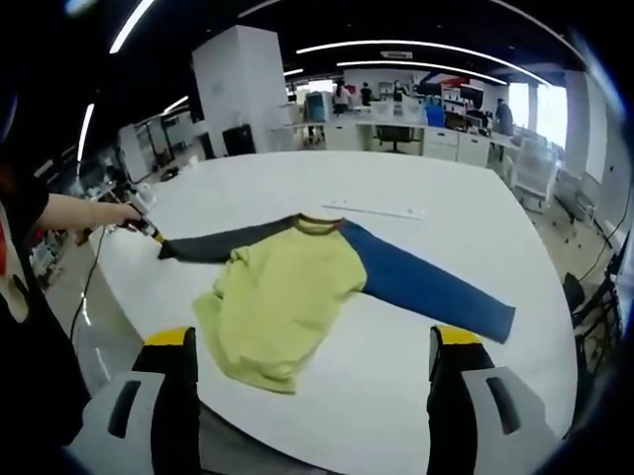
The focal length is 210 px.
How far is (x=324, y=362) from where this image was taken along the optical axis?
0.886ft

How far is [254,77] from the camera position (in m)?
2.235

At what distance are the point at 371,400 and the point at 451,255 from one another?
13.34 inches

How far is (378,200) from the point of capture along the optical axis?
0.612 m

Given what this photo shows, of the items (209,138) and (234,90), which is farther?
(209,138)

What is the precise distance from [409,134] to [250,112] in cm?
235.3

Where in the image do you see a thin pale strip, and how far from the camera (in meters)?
(374, 209), 0.575 meters

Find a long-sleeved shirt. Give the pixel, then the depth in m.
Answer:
[282,297], 0.368 m

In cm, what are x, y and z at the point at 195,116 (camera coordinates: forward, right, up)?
(274.9, -201.3, 209.7)

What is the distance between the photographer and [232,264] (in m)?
0.452

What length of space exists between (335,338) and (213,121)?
3.528 m

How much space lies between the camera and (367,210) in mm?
577

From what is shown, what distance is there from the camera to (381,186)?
68.6cm

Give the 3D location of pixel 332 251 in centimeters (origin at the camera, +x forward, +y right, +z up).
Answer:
(45.1, 4.2, -3.0)

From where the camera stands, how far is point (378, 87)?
489.5 centimetres

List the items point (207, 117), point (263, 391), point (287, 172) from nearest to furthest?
1. point (263, 391)
2. point (287, 172)
3. point (207, 117)

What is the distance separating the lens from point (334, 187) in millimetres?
716

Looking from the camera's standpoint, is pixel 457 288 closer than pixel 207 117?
Yes

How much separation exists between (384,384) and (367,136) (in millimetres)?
2811
